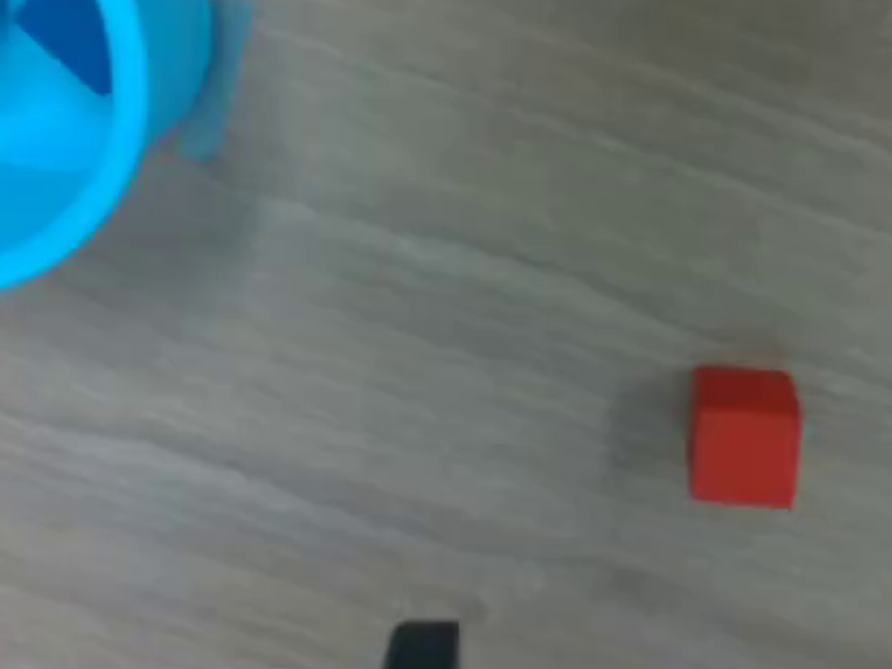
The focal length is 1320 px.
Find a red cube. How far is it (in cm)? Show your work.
Location: (748, 418)
Edges: (741, 503), (750, 369)
Size in pixels = sqrt((750 - 741)^2 + (503 - 369)^2) = 134 px
Actual size: about 3.4 cm
Distance from the camera = focal length * actual size / size in pixels = 1320 * 3.4 / 134 = 33.5 cm
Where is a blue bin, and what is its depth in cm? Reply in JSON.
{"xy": [3, 159], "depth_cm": 32.3}
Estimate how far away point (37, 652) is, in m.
0.377
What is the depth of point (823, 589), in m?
0.361
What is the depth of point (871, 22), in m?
0.316
